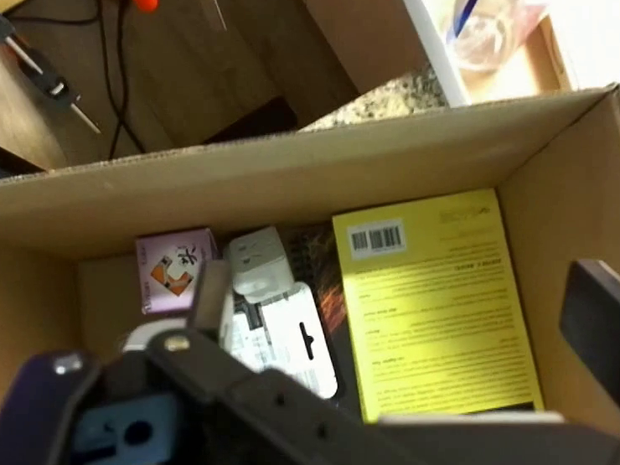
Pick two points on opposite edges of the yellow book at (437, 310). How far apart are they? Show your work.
True size ≈ 14.0 cm
Endpoints: (349, 324), (519, 298)
Apparent size = √((519 − 349)² + (324 − 298)²) = 172 px
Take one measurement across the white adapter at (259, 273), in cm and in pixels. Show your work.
True size ≈ 5.8 cm
Endpoints: (246, 235), (268, 297)
Apparent size = √((268 − 246)² + (297 − 235)²) = 66 px
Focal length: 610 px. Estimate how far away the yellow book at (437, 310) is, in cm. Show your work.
Distance from the camera = focal length × true size / apparent size = 610 × 14.0 / 172 = 49.7 cm
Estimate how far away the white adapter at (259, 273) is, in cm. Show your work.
Distance from the camera = focal length × true size / apparent size = 610 × 5.8 / 66 = 53.6 cm
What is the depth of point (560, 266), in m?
0.414
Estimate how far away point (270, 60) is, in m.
1.492
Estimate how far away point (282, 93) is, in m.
1.476
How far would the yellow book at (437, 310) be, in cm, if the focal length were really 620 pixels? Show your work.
Distance from the camera = focal length × true size / apparent size = 620 × 14.0 / 172 = 50.5 cm
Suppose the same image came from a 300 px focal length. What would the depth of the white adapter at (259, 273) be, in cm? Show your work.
Distance from the camera = focal length × true size / apparent size = 300 × 5.8 / 66 = 26.4 cm
